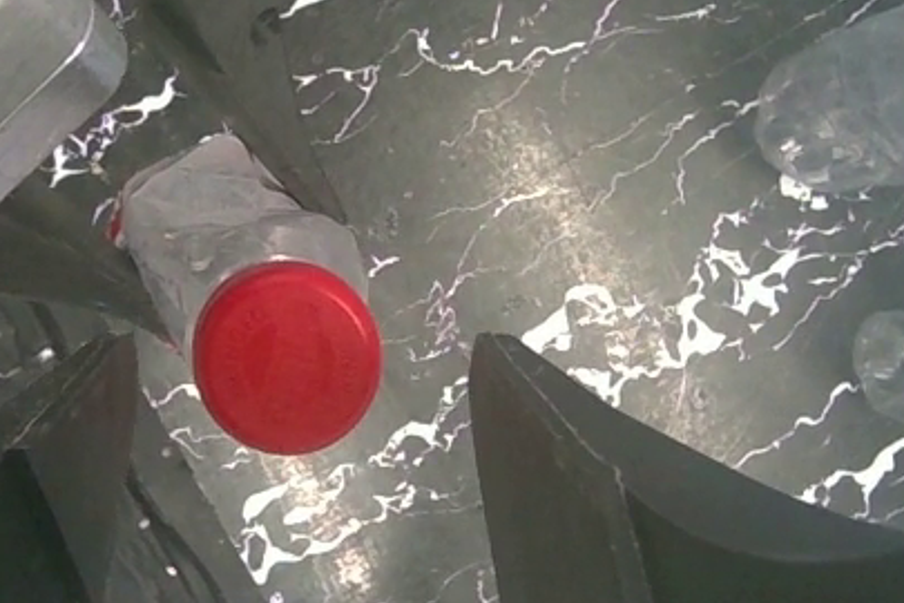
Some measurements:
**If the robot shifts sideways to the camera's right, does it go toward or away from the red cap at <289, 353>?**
away from

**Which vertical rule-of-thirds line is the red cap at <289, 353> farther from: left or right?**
right

